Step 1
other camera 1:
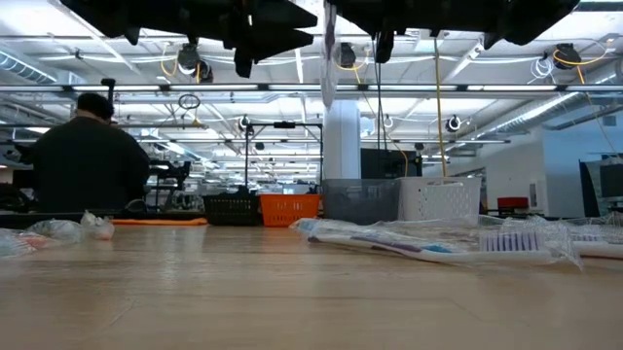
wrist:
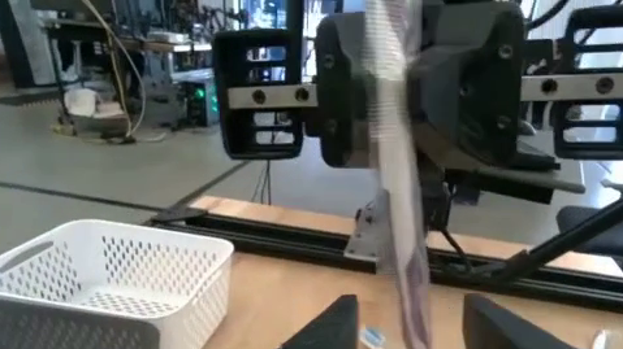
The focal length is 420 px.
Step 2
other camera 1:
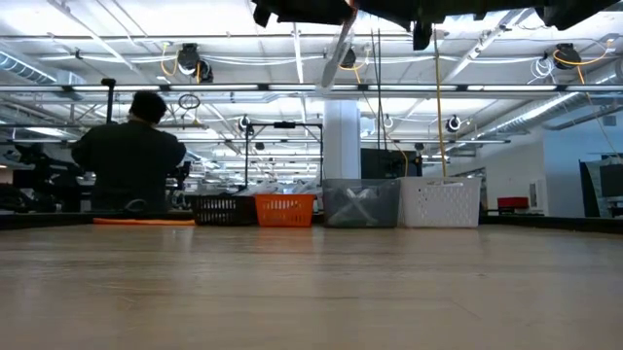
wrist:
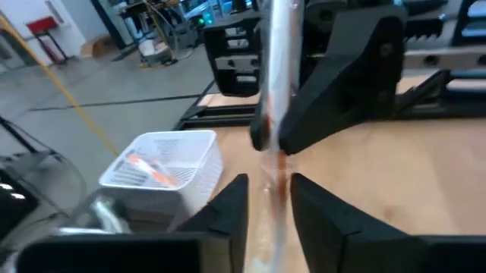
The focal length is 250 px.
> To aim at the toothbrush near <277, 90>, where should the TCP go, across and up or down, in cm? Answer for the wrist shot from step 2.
right 0.3 centimeters, up 4.0 centimeters
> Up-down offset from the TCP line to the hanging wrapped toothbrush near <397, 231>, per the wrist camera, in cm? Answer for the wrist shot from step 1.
up 1.7 centimeters
